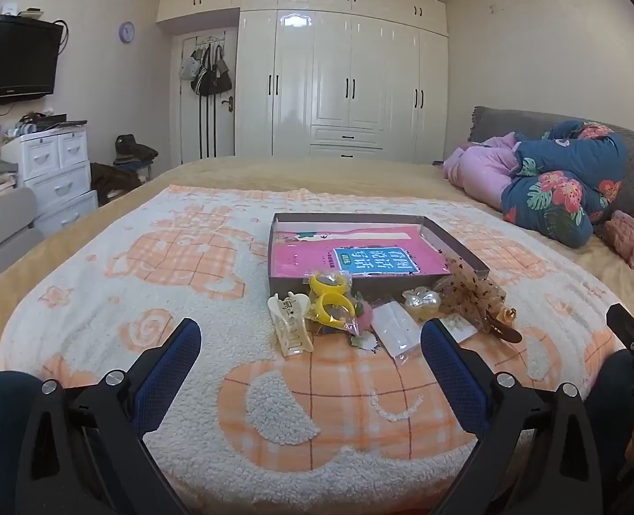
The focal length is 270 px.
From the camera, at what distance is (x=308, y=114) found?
2.53 meters

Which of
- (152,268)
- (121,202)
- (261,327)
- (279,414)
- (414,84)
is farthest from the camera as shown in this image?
(414,84)

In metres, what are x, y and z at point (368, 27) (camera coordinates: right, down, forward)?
(0.583, -2.465, 2.091)

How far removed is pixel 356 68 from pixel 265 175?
219.4 centimetres

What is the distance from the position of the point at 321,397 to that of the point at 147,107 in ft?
10.48

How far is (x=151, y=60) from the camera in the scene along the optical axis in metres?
1.96

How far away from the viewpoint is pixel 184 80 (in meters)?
2.57

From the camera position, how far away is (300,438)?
168 millimetres

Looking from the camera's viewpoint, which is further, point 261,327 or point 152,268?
point 152,268

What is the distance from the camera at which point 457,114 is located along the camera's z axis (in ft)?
7.89

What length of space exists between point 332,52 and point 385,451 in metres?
3.07

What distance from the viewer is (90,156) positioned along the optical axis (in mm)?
1451

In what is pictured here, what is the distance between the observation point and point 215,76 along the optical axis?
8.322 feet

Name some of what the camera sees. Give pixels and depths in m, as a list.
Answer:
- box (441,238): 0.462 m

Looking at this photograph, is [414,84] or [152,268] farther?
[414,84]

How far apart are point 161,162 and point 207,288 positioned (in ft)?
10.58

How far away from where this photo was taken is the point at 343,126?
8.590 ft

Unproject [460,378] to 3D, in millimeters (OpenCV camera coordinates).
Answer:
(47, 40, 73)
